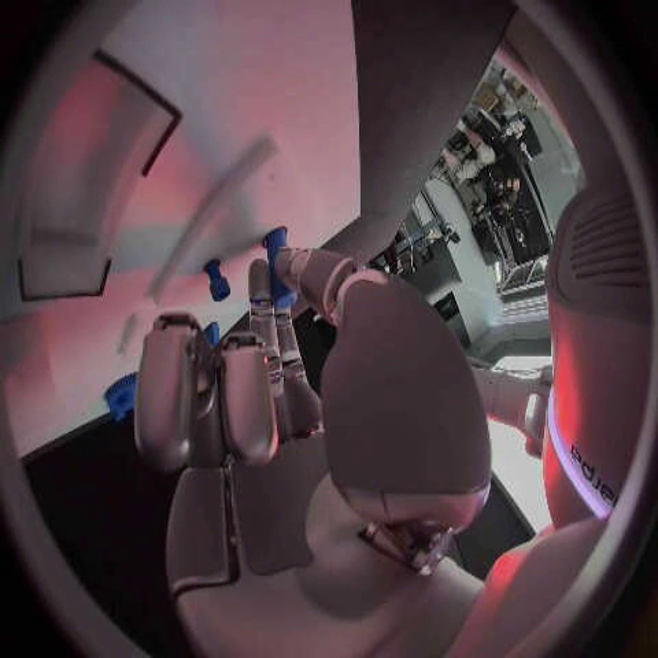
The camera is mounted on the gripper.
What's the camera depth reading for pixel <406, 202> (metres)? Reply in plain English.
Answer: Approximately 0.277 m.
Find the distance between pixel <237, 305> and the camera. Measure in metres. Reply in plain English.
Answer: Estimated at 0.208 m.
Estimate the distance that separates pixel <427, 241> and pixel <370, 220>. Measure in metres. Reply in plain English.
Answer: Just about 1.371 m.
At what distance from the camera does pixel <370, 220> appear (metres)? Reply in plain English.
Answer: 0.265 m from the camera.
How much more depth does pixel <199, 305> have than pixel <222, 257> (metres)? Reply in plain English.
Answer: My estimate is 0.028 m.
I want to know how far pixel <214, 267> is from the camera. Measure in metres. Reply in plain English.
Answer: Around 0.105 m.
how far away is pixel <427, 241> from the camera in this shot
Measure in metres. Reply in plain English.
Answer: Somewhere near 1.313 m.
